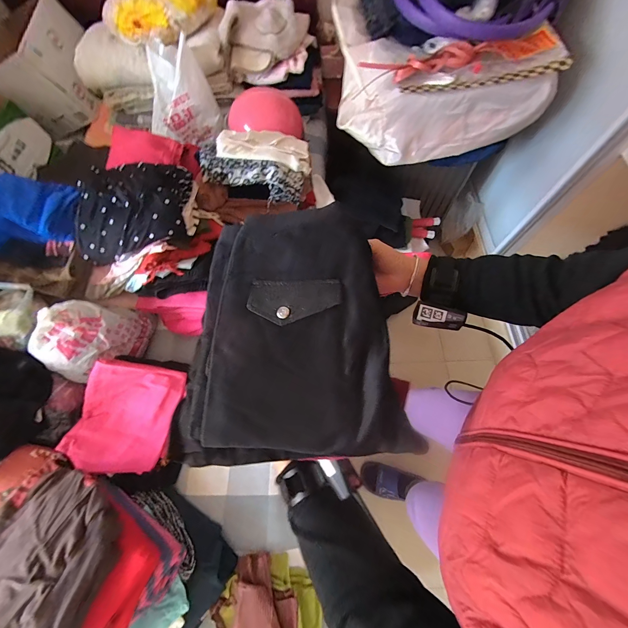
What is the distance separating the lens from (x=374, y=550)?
302mm

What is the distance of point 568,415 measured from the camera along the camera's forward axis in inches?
7.33

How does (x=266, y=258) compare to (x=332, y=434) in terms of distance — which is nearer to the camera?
(x=332, y=434)

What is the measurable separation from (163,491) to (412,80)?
118.1cm

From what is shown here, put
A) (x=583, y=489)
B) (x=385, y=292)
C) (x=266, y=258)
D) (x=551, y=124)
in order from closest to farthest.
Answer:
1. (x=583, y=489)
2. (x=266, y=258)
3. (x=385, y=292)
4. (x=551, y=124)

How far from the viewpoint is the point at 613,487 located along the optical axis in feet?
0.47

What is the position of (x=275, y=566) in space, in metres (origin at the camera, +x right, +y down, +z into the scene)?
(-0.080, 0.519, 0.577)

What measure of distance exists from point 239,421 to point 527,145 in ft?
4.83

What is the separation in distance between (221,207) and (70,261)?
39.2 cm

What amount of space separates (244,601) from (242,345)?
0.53m

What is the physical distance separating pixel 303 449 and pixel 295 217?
28.8 centimetres

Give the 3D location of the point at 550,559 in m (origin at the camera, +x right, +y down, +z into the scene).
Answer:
(0.128, 0.132, 0.152)

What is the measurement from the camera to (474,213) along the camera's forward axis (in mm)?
1271

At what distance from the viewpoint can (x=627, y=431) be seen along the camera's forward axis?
5.92 inches

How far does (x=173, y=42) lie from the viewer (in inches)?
36.33

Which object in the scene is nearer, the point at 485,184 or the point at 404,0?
the point at 404,0

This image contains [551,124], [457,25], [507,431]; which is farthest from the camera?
[551,124]

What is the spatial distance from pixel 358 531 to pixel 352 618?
7.1 centimetres

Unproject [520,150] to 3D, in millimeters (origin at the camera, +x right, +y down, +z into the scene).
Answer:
(841, -666, 1146)

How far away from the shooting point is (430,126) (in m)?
0.79

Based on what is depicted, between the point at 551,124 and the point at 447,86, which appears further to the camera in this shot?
the point at 551,124

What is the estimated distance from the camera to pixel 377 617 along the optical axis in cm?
25.1

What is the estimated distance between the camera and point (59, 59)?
3.302 ft
